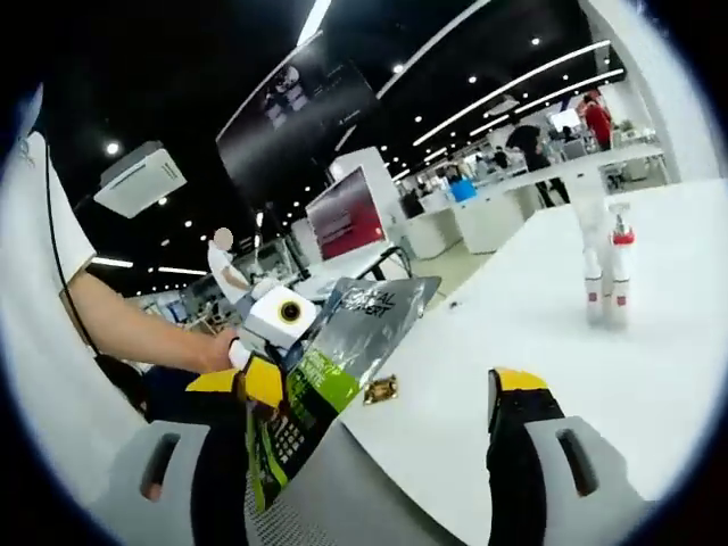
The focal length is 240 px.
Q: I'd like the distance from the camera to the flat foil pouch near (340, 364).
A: 12.2 cm
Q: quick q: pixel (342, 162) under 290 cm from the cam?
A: no
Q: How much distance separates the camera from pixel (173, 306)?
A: 397.4 cm
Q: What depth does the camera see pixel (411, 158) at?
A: 483.3 cm
